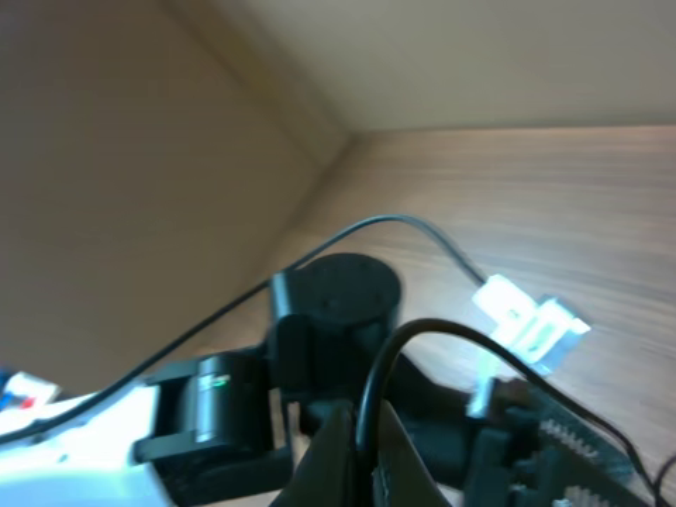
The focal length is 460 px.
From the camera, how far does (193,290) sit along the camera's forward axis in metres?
0.962

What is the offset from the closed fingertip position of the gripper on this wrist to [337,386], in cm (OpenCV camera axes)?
(-0.5, 3.5, 14.3)

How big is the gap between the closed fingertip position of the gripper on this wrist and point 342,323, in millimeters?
123

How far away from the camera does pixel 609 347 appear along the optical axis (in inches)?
17.13

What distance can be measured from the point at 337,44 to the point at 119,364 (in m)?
0.737

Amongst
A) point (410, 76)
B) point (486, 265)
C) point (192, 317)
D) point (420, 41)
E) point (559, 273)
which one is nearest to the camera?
point (559, 273)

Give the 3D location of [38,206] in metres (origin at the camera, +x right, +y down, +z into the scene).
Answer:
(-0.506, -0.080, 0.799)

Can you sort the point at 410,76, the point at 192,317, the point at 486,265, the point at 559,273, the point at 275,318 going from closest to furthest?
the point at 275,318 → the point at 559,273 → the point at 486,265 → the point at 410,76 → the point at 192,317

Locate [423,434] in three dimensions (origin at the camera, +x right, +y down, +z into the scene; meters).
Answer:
(0.047, 0.099, 0.248)

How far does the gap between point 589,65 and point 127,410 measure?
60.3cm

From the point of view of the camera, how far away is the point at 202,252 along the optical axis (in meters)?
0.956

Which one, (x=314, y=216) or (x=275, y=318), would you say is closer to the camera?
(x=275, y=318)

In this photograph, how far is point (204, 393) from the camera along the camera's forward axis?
25.6 cm

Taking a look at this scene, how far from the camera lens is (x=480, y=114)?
29.53 inches

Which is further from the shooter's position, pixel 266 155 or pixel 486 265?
pixel 266 155

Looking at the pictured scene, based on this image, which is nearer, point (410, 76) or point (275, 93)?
point (410, 76)

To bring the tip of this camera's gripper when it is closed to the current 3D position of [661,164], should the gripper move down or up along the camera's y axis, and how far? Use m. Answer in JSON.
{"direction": "up", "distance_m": 0.139}

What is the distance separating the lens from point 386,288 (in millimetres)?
238

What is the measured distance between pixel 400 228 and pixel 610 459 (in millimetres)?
529

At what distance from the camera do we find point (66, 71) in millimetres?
783

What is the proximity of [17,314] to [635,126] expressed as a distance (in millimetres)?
1007

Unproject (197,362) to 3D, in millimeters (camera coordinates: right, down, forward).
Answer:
(-84, 66, 281)

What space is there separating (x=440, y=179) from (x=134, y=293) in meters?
0.617

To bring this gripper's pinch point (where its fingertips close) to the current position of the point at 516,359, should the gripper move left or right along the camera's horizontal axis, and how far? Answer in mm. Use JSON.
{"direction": "right", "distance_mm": 88}

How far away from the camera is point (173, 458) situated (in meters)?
0.233

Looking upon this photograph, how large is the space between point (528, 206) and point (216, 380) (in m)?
0.494

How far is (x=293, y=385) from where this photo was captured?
23.8cm
